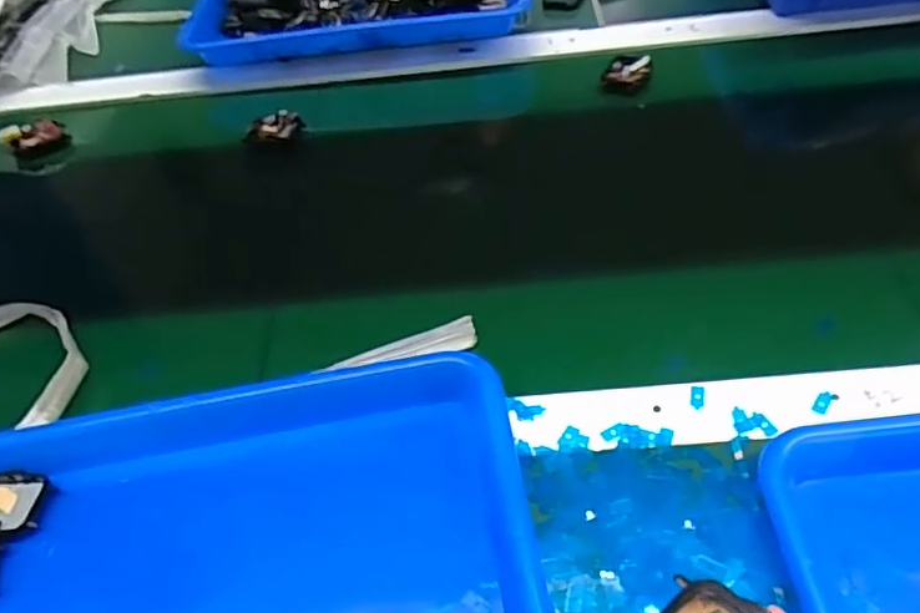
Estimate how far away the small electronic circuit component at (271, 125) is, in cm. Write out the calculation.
Edge pixels: (248, 129), (305, 129)
Actual span ≈ 4.9 cm
Apparent span = 305 - 248 = 57 px
Focal length ≈ 700 px
Depth = focal length × actual span / apparent span = 700 × 4.9 / 57 = 60.2 cm
